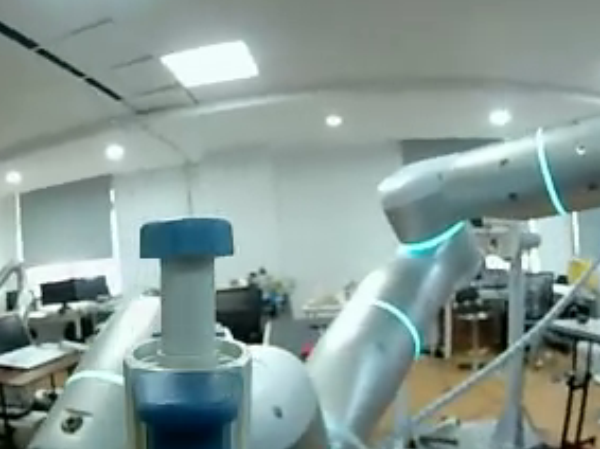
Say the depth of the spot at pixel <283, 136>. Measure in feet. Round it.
16 feet.
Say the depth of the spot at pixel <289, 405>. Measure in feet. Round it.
1 foot.
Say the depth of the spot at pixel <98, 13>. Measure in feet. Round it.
7 feet.
